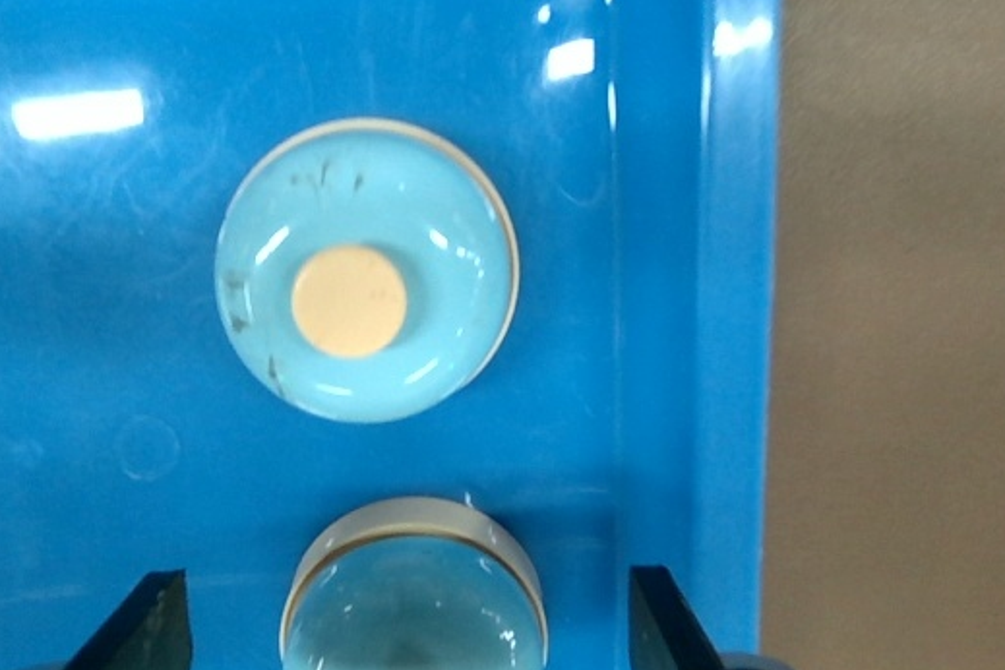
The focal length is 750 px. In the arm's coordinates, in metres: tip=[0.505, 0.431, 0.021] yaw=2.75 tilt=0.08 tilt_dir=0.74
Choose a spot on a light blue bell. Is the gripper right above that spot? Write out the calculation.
Light blue bell: pixel (415, 636)
Spot straight below the gripper: (408, 581)
Offset right in the picture ≈ 0.002 m
Offset up in the picture ≈ -0.003 m
Picture right, in the arm's axes = (cos(yaw), sin(yaw)) = (cos(2.75), sin(2.75)) = (-0.924, 0.382)
Picture up, in the arm's axes = (-sin(yaw), cos(yaw)) = (-0.382, -0.924)
Move = offset right × picture right + offset up × picture up = 0.002 × (-0.924, 0.382) + (-0.003) × (-0.382, -0.924) = (-0.001, 0.004) m
New position = tip + move = (0.505, 0.431) + (-0.001, 0.004) = (0.504, 0.435) m
Length of the move = √((-0.001)² + 0.004²) = 0.004 m
Lined up (within 0.02 m)? 0.004 < 0.02, so yes
